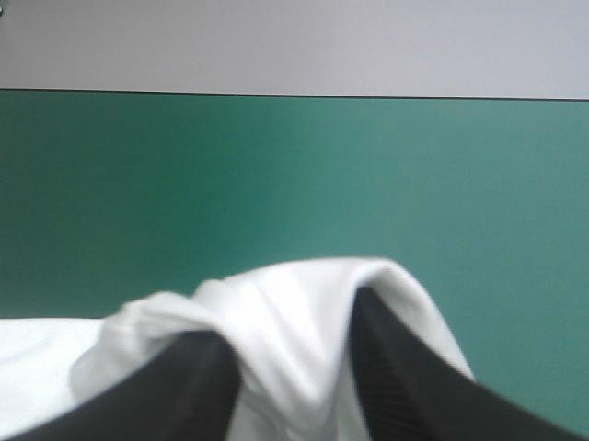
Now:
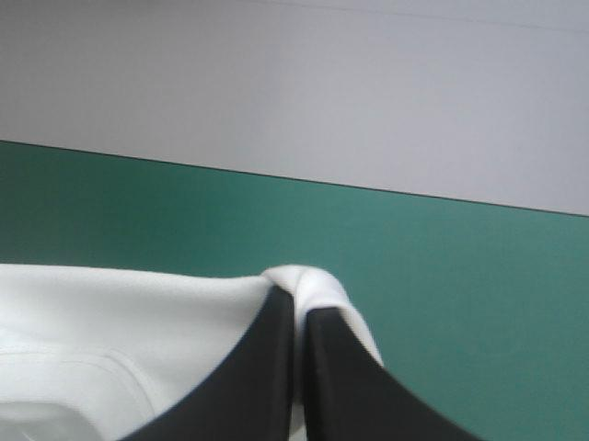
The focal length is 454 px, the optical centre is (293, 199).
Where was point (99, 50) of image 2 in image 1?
out of view
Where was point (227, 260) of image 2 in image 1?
[239, 218]
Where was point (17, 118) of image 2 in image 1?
out of view
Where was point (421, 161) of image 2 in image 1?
[528, 51]
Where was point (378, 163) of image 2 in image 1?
[462, 62]
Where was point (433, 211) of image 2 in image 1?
[560, 122]
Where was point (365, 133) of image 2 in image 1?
[437, 23]
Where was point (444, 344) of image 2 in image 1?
out of view
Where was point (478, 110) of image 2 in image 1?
out of view
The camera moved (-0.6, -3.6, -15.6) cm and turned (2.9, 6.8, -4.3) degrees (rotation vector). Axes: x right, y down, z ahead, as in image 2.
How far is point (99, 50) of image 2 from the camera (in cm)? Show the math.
In image 1: out of view, so can't triangulate
Estimated depth ≈ 61.4 cm
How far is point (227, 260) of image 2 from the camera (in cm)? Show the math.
In image 1: (239, 218)
Lens distortion: small
Corrected for the turn = (239, 218) rotated by (-2.9, -6.8, 4.3) degrees = (181, 235)
Parallax in x = 181 − 227 = -46 px
Pixels from centre = 181 − 293 = -112 px
Depth = (focal length × move right − pixels from centre × move ahead) / parallax = (454 × (-0.6) − (-112) × (-15.6)) / (-46) = (-272.4 − 1747.2) / (-46) = -2019.6 / (-46) = 43.9 cm
